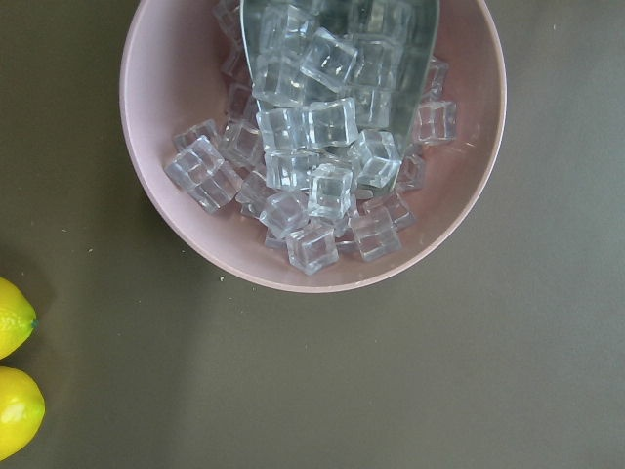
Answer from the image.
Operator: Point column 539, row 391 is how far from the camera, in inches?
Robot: 14.3 inches
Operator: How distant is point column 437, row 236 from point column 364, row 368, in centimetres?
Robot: 15.3 centimetres
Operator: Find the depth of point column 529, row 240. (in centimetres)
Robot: 34.3 centimetres
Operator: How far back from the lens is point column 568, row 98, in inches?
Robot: 12.9 inches
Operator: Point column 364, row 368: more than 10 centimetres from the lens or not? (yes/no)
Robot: yes
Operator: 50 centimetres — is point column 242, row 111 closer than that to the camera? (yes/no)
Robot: yes
